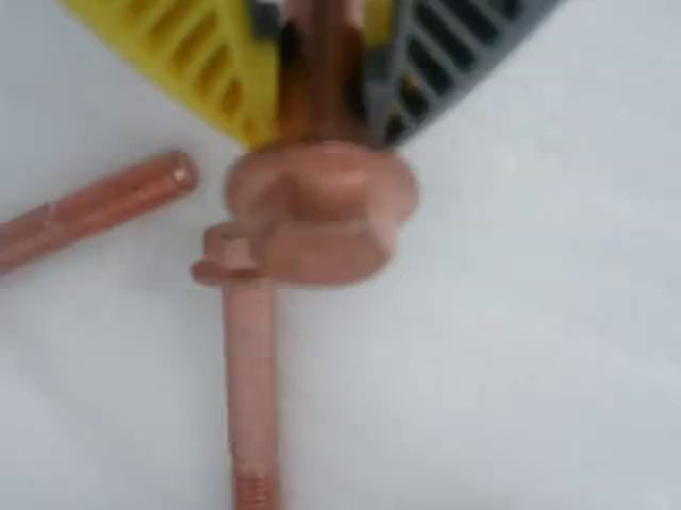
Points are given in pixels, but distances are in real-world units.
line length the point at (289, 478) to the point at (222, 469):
2.5 centimetres
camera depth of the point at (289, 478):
17.6 centimetres
